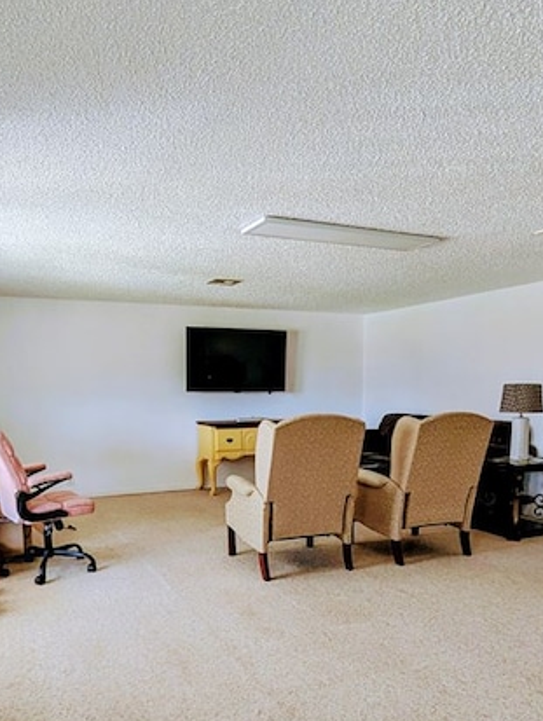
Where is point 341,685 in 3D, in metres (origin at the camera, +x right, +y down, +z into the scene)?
(0.30, 1.39, 2.44)

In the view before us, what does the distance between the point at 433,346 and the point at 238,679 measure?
5242mm

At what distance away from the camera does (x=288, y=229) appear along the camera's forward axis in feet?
12.8

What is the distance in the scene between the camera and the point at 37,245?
4.33 m

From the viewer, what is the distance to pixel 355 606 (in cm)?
336

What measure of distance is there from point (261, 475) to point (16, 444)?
365 cm

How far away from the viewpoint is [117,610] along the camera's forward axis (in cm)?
336

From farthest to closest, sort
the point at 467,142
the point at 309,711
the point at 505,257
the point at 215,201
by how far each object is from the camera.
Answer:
the point at 505,257 → the point at 215,201 → the point at 467,142 → the point at 309,711

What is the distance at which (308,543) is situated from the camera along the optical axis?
15.5ft

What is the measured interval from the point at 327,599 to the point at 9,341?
180 inches

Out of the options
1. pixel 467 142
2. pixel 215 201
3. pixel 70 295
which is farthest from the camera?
pixel 70 295

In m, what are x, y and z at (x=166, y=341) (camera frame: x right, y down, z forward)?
(-1.18, -0.14, 7.23)

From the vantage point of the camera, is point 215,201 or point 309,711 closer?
point 309,711

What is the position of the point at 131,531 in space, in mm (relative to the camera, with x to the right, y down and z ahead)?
(-1202, 1500, 5201)

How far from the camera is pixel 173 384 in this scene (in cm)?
725

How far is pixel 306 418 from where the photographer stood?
3.79 metres

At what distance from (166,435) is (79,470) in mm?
1045

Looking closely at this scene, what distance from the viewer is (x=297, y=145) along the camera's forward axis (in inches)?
107

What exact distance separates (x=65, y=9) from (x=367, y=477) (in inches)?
131

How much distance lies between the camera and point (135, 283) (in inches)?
229

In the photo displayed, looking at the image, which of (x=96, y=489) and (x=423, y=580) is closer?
(x=423, y=580)

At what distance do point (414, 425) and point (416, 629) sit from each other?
57.2 inches

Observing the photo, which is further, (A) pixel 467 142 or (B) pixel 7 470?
(B) pixel 7 470
